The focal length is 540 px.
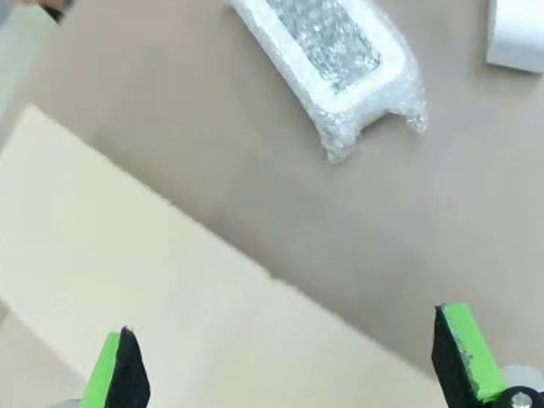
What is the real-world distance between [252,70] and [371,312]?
205 mm

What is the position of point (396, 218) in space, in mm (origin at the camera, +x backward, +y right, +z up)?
(-374, 89, -10)

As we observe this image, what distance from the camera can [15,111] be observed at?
0.459 metres

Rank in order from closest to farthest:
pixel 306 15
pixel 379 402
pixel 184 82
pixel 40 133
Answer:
pixel 379 402 → pixel 40 133 → pixel 306 15 → pixel 184 82

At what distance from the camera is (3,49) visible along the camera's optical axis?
61.82 inches

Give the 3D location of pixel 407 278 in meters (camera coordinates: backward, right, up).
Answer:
(-0.368, 0.095, -0.053)

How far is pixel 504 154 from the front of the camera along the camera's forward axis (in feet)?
1.179

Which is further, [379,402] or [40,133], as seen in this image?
[40,133]

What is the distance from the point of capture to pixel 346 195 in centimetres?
38.3

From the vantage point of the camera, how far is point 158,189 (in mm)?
416

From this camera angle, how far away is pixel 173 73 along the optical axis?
42.4cm

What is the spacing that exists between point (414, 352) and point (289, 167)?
0.163 metres

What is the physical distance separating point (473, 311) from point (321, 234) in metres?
0.123

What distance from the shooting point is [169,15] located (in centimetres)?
43.0

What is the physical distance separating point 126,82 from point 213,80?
0.260 feet

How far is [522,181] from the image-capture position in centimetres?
35.5

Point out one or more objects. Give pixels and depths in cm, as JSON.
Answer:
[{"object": "wrapped clock", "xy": [323, 40], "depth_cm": 34.6}]

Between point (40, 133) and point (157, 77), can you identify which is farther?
point (157, 77)
